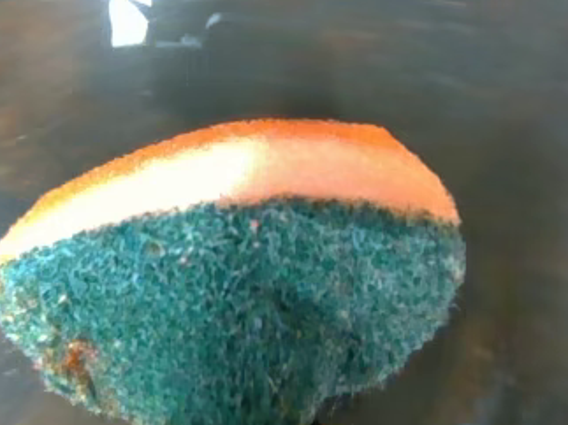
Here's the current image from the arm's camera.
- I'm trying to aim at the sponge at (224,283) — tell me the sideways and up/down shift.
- The horizontal and vertical correction to target the sponge at (224,283) is 0.1 cm to the left and 3.5 cm up.
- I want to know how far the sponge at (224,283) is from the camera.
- By my estimate, the sponge at (224,283) is 6.6 cm from the camera.
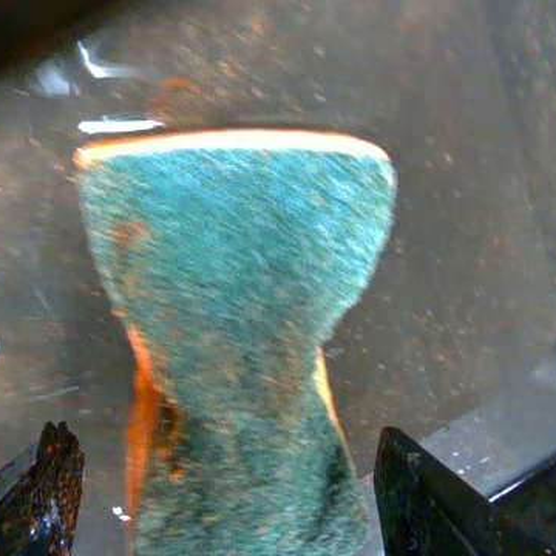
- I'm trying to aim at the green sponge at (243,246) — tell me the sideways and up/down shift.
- The horizontal and vertical correction to target the green sponge at (243,246) is 0.4 cm to the right and 3.5 cm up.
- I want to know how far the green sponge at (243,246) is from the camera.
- By my estimate, the green sponge at (243,246) is 9.9 cm from the camera.
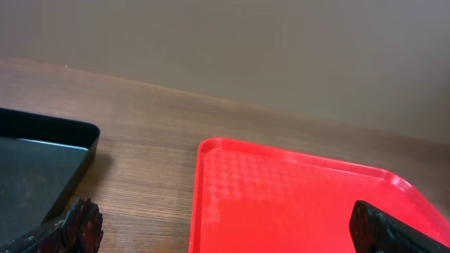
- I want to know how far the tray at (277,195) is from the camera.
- By my estimate, the tray at (277,195) is 37.1 cm from the camera.
